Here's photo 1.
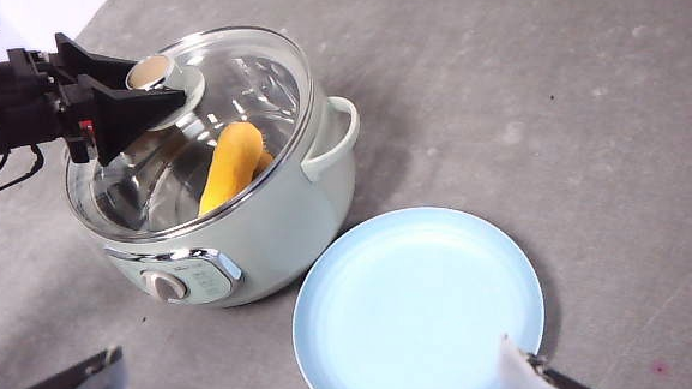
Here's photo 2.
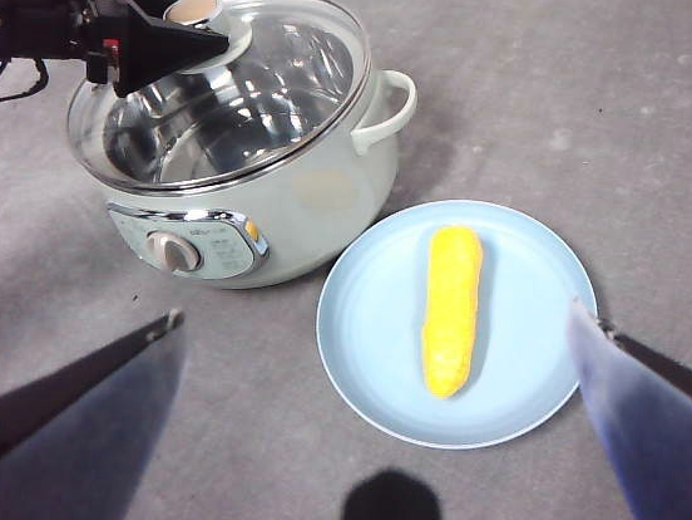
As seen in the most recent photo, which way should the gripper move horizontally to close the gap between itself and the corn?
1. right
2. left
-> 1. right
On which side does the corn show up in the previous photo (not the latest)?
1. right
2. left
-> 2. left
